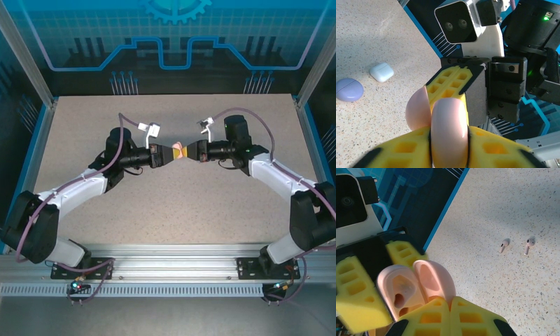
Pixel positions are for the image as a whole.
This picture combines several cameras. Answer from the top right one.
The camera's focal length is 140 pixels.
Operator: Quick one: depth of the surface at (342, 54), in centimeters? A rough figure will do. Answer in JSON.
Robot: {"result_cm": 31}
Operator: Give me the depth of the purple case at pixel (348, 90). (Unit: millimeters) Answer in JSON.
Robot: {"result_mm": 258}
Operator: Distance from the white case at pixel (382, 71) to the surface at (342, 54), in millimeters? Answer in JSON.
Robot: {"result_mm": 90}
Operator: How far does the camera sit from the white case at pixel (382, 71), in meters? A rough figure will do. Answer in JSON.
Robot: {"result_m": 0.34}
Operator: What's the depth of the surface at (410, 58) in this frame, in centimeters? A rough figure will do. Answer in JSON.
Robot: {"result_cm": 49}
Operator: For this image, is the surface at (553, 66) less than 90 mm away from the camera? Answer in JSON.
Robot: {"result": false}
